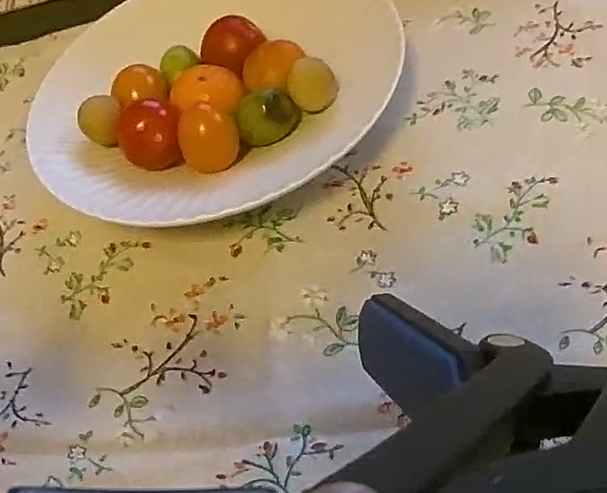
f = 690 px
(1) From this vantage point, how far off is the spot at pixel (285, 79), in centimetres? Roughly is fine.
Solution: 34 centimetres
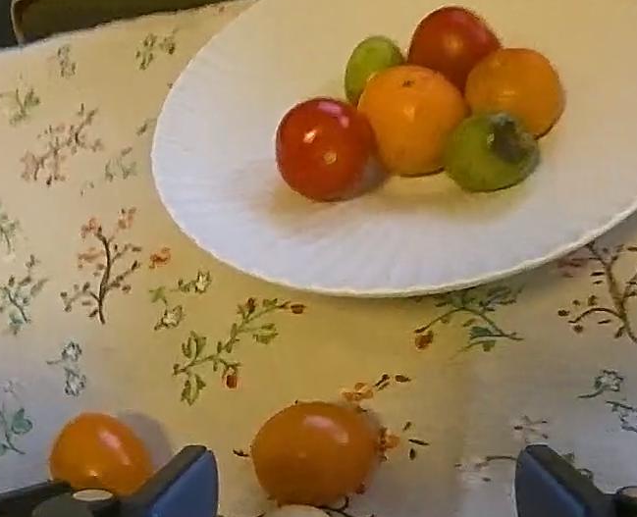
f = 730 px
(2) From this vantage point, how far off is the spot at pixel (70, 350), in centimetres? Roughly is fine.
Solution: 28 centimetres
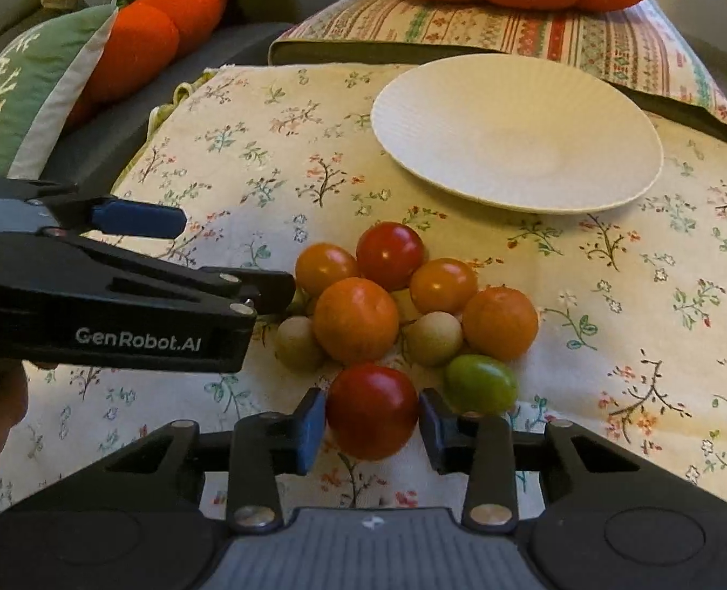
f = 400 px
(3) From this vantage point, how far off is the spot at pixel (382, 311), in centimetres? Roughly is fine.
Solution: 19 centimetres
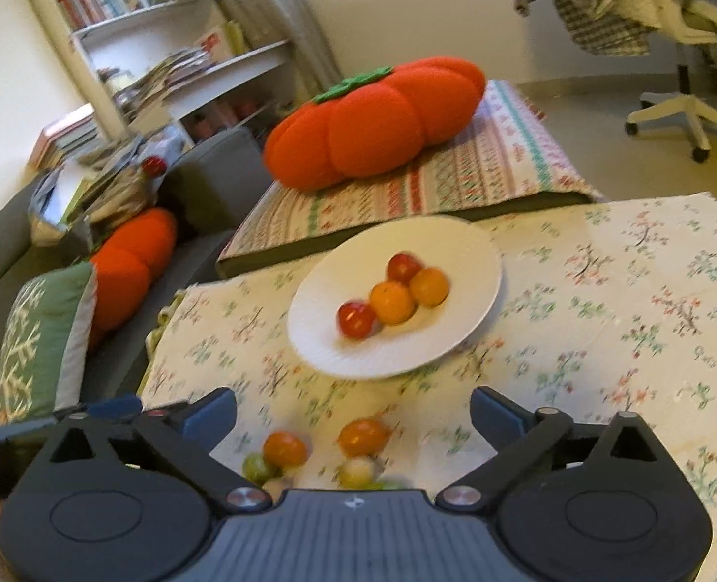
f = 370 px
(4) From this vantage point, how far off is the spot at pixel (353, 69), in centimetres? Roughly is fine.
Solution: 176 centimetres
